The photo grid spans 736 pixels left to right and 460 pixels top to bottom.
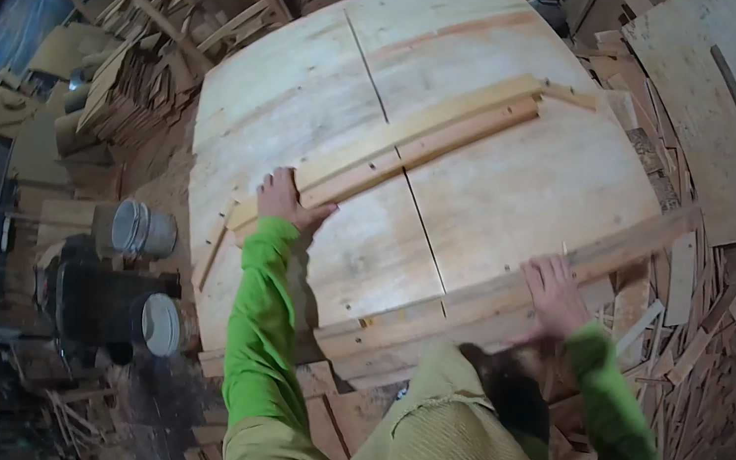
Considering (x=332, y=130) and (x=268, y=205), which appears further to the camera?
(x=332, y=130)

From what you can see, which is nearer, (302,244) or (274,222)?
(274,222)

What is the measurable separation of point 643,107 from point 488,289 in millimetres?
1204

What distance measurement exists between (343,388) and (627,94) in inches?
55.35

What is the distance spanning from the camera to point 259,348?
34.7 centimetres

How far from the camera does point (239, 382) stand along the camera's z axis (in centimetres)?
29.5

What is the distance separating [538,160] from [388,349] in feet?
1.35

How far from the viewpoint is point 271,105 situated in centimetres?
64.6

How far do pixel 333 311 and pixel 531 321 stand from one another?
1.060ft

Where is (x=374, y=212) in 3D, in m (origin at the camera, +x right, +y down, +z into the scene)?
(0.011, -0.030, 0.520)

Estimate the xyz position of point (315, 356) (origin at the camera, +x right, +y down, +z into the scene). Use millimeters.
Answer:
(-92, 213, 478)

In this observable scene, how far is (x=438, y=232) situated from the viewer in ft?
1.59

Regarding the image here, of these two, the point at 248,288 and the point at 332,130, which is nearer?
the point at 248,288

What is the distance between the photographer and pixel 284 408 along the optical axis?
0.919ft

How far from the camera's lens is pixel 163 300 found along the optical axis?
1.11 metres

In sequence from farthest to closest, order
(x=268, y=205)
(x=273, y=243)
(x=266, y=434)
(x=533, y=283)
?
1. (x=268, y=205)
2. (x=273, y=243)
3. (x=533, y=283)
4. (x=266, y=434)

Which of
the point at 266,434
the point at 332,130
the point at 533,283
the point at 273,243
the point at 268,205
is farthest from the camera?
the point at 332,130

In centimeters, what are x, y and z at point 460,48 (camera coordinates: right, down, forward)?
(18.7, -39.7, 55.1)

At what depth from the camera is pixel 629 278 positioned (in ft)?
2.70

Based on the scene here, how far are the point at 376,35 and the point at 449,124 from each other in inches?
13.56

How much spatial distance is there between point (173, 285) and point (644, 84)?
2635 millimetres

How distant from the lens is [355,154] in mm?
557

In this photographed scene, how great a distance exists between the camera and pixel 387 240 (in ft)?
1.65
